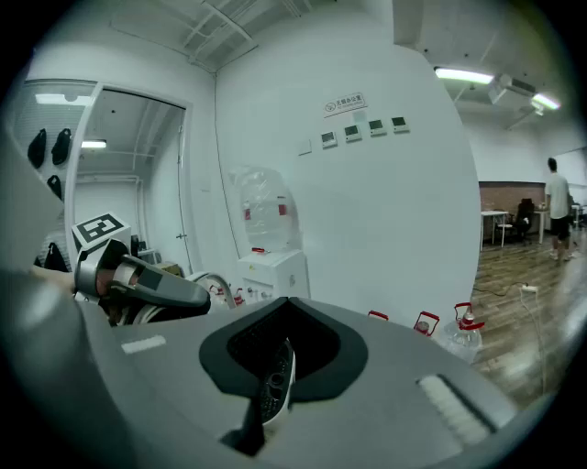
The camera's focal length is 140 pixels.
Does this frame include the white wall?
yes

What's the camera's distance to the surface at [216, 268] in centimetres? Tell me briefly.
About 121 cm from the camera.

